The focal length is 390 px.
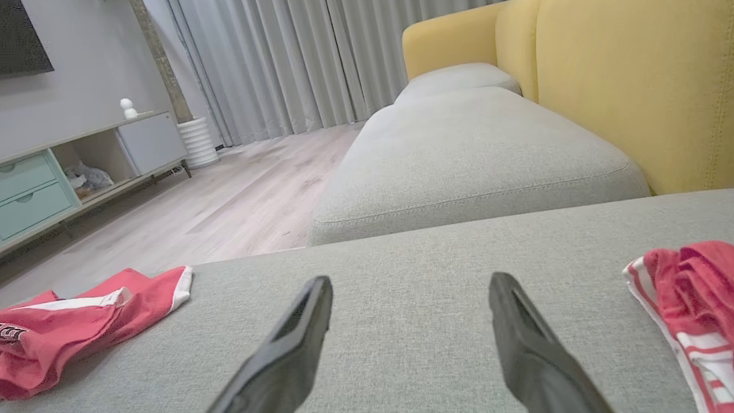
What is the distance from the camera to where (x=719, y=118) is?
454 millimetres

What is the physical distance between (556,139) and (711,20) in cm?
26.5

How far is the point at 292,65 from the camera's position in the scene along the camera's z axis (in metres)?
3.765

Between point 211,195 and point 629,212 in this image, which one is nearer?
point 629,212

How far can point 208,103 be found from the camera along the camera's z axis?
13.168ft

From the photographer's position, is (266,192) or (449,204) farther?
(266,192)

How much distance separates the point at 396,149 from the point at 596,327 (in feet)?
2.099

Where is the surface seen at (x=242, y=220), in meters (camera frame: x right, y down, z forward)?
(-0.563, 0.070, 1.852)

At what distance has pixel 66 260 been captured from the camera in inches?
76.21

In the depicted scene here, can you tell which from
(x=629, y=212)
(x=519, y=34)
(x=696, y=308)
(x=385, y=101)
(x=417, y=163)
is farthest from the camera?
(x=385, y=101)

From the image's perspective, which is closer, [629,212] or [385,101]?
[629,212]

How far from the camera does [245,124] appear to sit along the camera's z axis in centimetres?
403.3

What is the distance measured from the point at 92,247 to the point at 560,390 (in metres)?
2.414

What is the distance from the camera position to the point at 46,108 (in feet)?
8.199

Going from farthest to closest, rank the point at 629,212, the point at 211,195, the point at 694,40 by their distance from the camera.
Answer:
the point at 211,195
the point at 694,40
the point at 629,212

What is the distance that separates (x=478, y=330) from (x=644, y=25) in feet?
2.018

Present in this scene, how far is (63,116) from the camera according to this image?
2593 mm

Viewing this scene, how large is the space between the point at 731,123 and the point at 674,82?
0.100 meters

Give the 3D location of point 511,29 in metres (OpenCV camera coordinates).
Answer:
(0.678, -0.824, 1.864)

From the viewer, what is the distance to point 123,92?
3.059m

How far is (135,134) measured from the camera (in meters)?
2.663

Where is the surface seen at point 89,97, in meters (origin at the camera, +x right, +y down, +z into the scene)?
(-1.813, -0.702, 2.792)

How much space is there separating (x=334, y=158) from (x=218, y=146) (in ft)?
6.592
